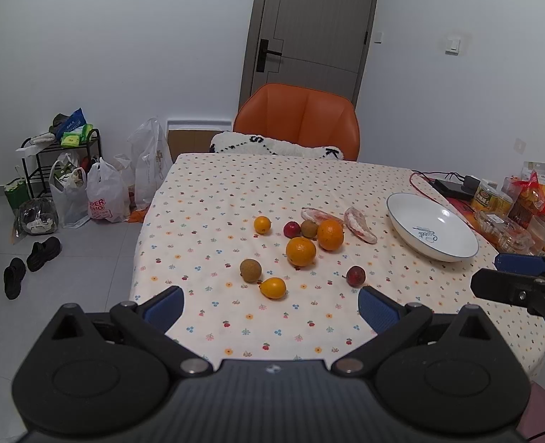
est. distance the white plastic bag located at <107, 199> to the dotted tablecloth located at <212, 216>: 124.0 cm
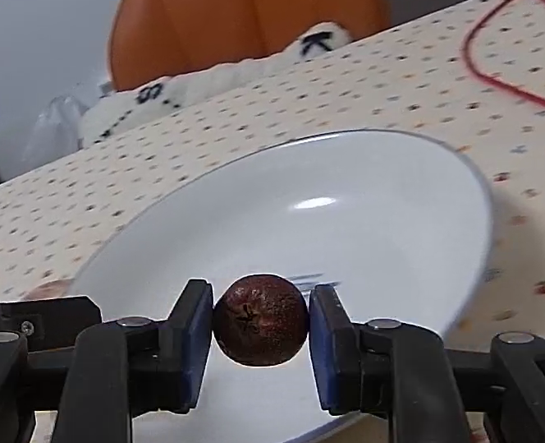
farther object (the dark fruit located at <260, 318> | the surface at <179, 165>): The surface at <179, 165>
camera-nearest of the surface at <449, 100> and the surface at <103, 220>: The surface at <449, 100>
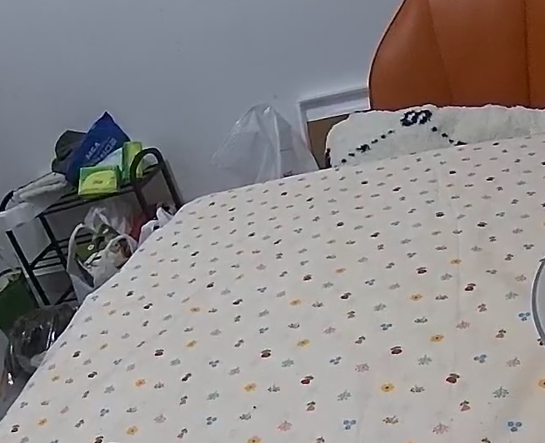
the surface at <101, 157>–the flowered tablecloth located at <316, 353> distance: 181.9 cm
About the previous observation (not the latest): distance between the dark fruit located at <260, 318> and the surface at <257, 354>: 0.8 cm
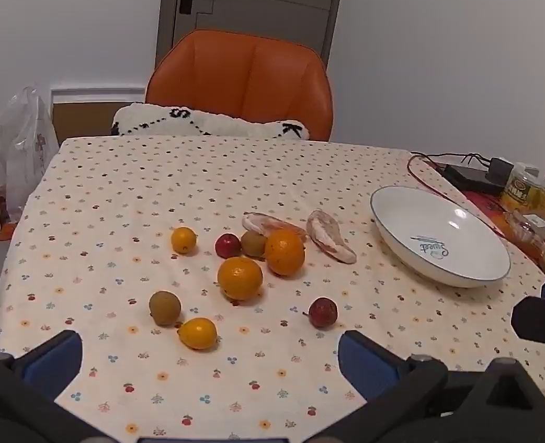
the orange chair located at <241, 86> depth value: 100.0 cm
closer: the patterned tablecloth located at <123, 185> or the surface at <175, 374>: The surface at <175, 374>
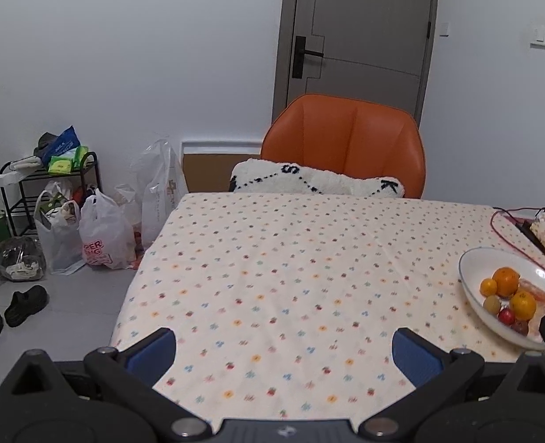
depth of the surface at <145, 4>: 135.2 cm
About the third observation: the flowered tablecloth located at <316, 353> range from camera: 38.7 cm
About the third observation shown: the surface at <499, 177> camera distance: 53.4 cm
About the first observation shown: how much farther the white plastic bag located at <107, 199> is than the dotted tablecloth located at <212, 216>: 89.4 cm
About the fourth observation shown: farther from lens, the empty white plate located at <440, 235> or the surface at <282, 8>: The surface at <282, 8>
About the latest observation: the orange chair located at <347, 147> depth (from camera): 96.4 cm
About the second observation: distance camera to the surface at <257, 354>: 12.9 cm
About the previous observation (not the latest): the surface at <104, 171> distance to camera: 49.4 cm
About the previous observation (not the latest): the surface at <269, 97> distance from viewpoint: 99.2 cm
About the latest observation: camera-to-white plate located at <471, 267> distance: 39.9 cm
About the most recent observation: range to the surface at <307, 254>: 44.9 cm
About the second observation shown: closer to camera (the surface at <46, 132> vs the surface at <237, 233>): The surface at <237, 233>
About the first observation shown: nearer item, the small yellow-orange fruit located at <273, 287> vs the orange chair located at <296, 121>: The small yellow-orange fruit
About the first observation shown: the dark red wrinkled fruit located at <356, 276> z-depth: 31.9 cm
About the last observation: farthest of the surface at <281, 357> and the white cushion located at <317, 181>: The white cushion located at <317, 181>
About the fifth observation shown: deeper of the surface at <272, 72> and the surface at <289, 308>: The surface at <272, 72>
